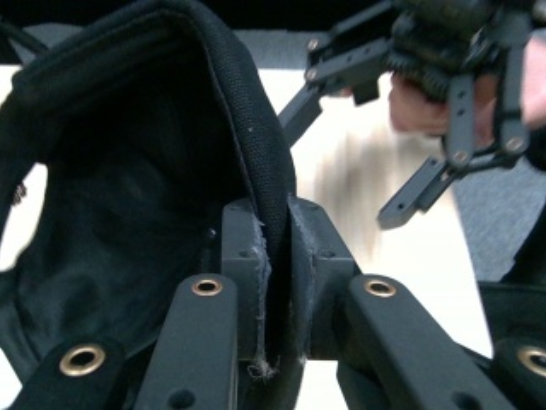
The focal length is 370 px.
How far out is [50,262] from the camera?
174mm

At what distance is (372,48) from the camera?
0.223 m

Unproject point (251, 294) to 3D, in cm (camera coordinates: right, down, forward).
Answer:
(-0.5, 1.9, 7.9)

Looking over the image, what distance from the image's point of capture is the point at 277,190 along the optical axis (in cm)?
9.6

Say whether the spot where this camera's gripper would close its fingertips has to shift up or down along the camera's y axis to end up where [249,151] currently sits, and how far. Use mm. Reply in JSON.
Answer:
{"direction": "up", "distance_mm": 21}

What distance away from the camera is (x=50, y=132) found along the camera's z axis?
150 mm

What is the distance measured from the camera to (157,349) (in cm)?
5.4

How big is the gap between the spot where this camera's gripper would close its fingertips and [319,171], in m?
0.210

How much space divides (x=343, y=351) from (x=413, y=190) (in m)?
0.128

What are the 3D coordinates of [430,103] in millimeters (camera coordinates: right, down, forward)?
(94, -61, 232)

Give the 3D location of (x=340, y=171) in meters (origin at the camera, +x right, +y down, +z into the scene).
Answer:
(0.055, -0.028, 0.318)

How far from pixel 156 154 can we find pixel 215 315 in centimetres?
12.5

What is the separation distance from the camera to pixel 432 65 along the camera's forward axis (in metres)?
0.211

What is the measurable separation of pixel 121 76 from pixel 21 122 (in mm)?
52

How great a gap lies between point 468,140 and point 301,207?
0.422 feet

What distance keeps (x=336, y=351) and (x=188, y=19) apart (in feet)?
0.300

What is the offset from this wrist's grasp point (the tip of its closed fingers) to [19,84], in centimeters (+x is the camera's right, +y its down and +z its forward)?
(-8.7, -5.0, 0.7)

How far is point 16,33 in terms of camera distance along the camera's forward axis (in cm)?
124.4

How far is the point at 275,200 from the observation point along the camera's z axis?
96 millimetres

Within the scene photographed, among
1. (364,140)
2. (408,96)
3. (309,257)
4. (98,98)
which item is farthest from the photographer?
(364,140)

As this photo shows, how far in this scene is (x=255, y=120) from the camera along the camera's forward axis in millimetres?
94

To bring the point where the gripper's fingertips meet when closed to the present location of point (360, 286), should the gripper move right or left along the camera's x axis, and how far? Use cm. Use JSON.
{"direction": "right", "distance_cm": 1.8}

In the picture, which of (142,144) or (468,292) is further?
(468,292)

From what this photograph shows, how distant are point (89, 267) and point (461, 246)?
9.87 inches

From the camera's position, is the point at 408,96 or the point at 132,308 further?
the point at 408,96

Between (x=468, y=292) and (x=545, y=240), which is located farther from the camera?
(x=545, y=240)

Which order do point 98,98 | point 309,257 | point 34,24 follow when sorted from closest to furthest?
point 309,257, point 98,98, point 34,24
